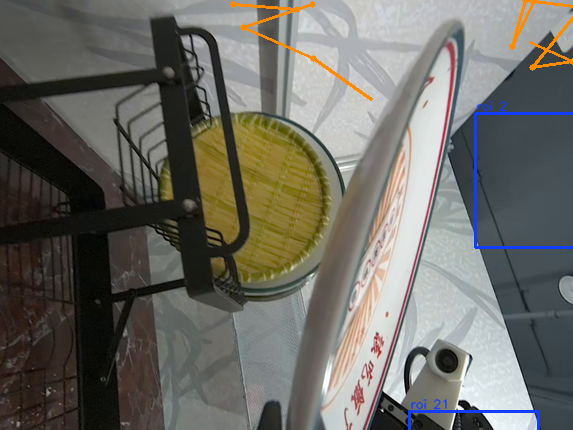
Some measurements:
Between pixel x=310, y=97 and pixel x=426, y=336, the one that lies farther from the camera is pixel x=426, y=336.
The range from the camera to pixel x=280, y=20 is 47.5 cm.
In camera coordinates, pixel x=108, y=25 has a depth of 47.5 cm.
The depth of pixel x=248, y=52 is 56.9 cm.
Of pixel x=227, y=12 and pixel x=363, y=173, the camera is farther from pixel x=227, y=12.
